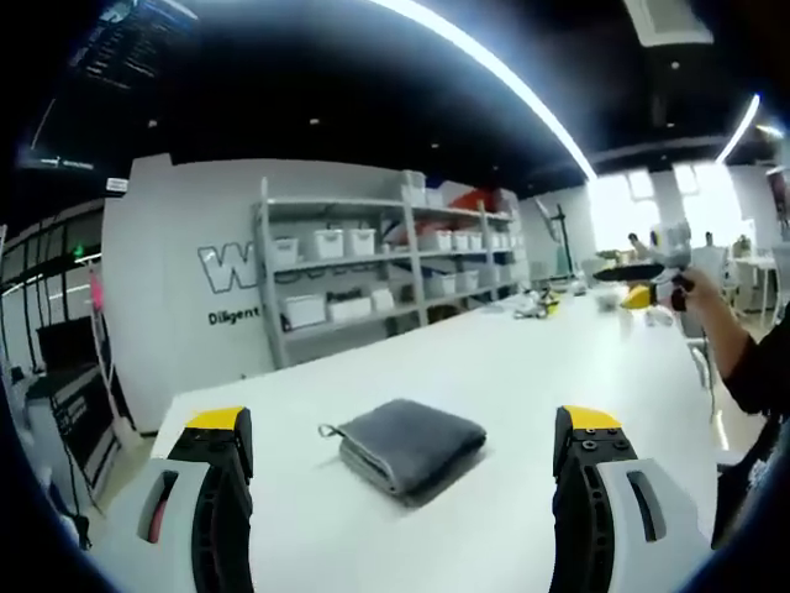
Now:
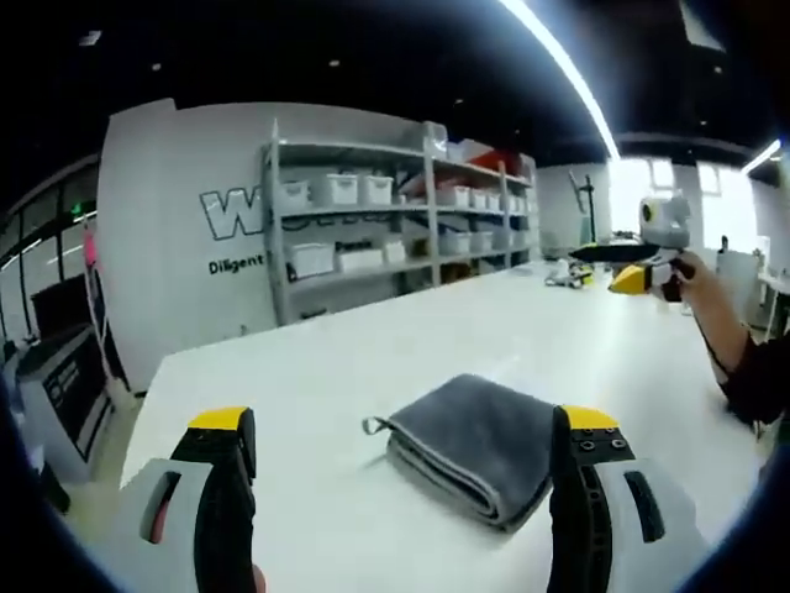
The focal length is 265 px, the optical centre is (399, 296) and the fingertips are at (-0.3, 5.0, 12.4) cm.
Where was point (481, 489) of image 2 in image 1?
[386, 470]
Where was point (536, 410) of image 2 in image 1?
[445, 420]
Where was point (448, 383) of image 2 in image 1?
[386, 404]
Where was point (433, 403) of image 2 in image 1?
[373, 417]
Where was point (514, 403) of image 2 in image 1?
[428, 415]
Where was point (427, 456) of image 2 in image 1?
[360, 451]
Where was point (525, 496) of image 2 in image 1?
[421, 475]
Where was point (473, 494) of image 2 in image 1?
[385, 475]
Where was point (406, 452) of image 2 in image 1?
[350, 452]
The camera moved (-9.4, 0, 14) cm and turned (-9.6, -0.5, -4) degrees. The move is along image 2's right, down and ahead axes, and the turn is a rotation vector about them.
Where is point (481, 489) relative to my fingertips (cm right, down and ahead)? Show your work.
In image 1: (386, 470)
Lens distortion: too large to triangulate
Estimated depth ≈ 17.1 cm
Right of the camera ≈ 6.9 cm
Down from the camera ≈ 16.3 cm
From the fingertips = (right, down, depth) - fingertips = (6.9, 16.3, 17.1) - (-0.3, 5.0, 12.4) = (7.2, 11.3, 4.7) cm
Between the fingers? no
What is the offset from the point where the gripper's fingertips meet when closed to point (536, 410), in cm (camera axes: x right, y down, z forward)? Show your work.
In image 1: (445, 420)
Lens distortion: too large to triangulate
Estimated depth ≈ 25.6 cm
Right of the camera ≈ 15.9 cm
Down from the camera ≈ 13.3 cm
From the fingertips = (right, down, depth) - fingertips = (15.9, 13.3, 25.6) - (-0.3, 5.0, 12.4) = (16.2, 8.3, 13.2) cm
Between the fingers? no
